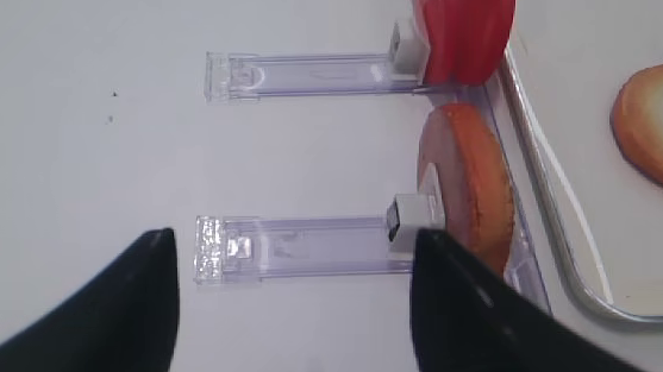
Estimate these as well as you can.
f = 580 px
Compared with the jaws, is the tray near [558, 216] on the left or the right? right
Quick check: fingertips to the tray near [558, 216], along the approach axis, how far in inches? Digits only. 7.3
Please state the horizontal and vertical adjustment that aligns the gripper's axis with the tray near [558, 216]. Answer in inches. right: 6.0; down: 4.1
